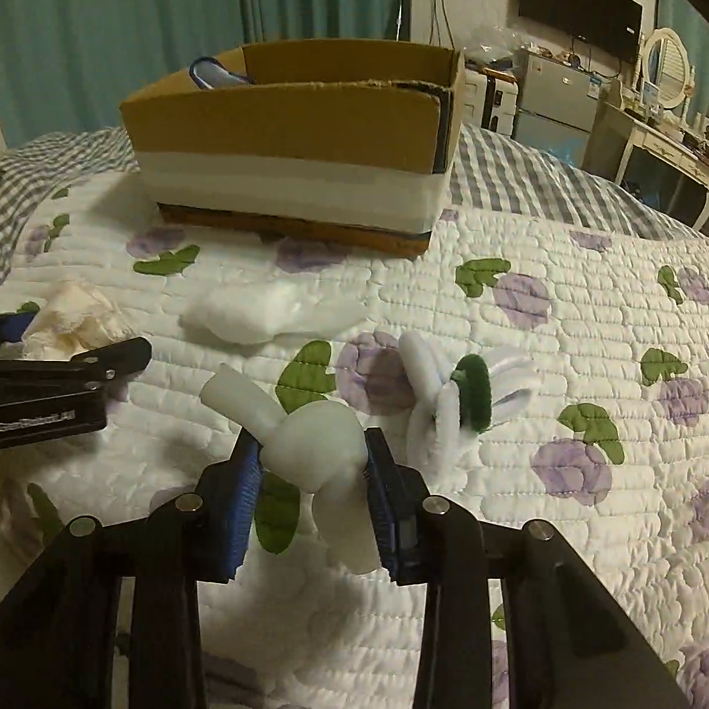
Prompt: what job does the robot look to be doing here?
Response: picking up soft items, maybe tidying the bed

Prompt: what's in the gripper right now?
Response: a soft white knotted item

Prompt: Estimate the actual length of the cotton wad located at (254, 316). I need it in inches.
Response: Approx. 4.1 in

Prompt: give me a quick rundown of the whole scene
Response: A gripper is over a white quilt with purple flowers and green leaves, with a soft white knotted item between its jaws. Other soft white and cream items lie on the quilt, along with another black gripper at the left and an open cardboard box behind. A small fridge, a wall-mounted TV and a dressing table with a mirror are in the background.

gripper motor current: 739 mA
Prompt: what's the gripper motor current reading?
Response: The gripper motor current is 739 mA.

